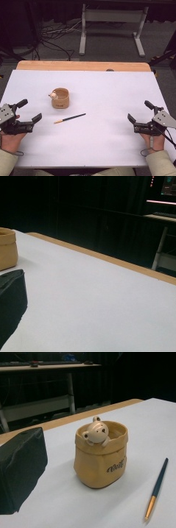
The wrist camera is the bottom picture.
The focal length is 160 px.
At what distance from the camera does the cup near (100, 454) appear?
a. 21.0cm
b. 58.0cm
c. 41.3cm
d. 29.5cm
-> a
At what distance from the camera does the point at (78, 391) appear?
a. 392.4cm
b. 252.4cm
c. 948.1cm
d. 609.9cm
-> b
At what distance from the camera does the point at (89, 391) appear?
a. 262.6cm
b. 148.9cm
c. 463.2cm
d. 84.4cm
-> a
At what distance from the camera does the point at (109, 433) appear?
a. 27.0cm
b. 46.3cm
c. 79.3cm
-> a
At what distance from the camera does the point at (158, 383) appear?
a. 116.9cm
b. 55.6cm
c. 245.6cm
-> a
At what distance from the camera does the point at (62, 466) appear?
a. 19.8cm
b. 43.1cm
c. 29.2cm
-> c
